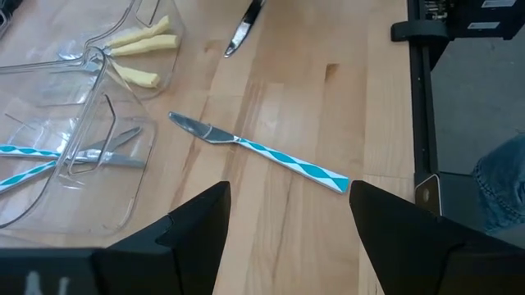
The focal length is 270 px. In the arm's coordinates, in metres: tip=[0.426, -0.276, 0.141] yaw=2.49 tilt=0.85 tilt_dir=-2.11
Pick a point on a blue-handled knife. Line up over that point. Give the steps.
Blue-handled knife: at (262, 152)
Spot straight below the gripper: (297, 247)
Error right in the image ≈ -0.030 m
Error up in the image ≈ 0.093 m
Image right, in the arm's axes = (cos(yaw), sin(yaw)) = (cos(2.49), sin(2.49)) = (-0.795, 0.606)
Image up, in the arm's axes = (-sin(yaw), cos(yaw)) = (-0.606, -0.795)
Move = error right × image right + error up × image up = -0.030 × (-0.795, 0.606) + 0.093 × (-0.606, -0.795) = (-0.033, -0.092) m
New position = tip + move = (0.426, -0.276) + (-0.033, -0.092) = (0.393, -0.368) m
Distance to move = √((-0.033)² + (-0.092)²) = 0.098 m
Lined up already (within 0.02 m)? 0.098 ≥ 0.02, so no
